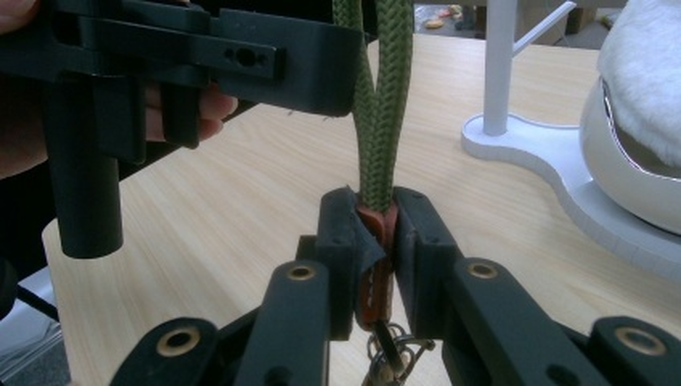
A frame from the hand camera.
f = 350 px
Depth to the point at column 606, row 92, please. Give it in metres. 0.191 metres
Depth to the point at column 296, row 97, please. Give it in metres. 0.098 metres
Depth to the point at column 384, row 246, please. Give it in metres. 0.092 metres
